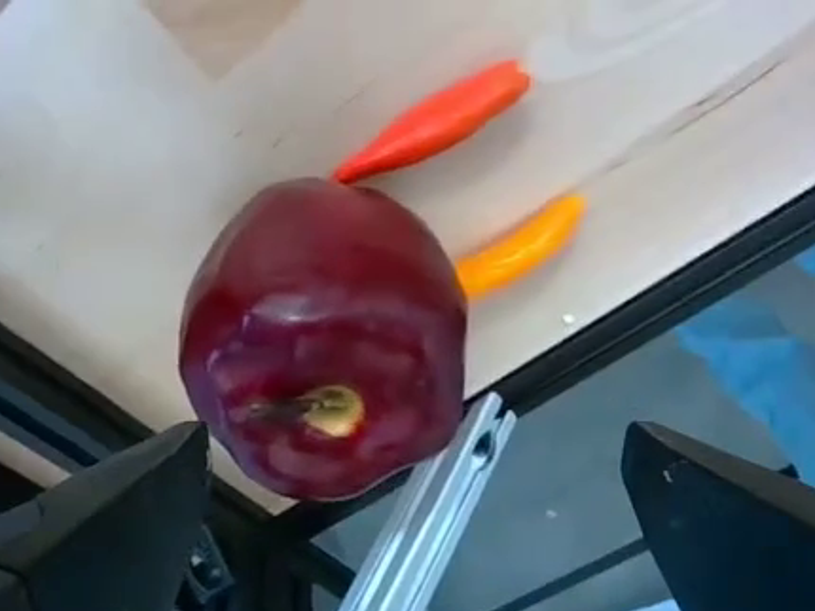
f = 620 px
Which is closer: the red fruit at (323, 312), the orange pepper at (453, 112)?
The red fruit.
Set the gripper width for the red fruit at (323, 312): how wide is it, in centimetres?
About 6.4 cm.
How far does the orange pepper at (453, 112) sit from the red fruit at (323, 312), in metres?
About 0.079 m.
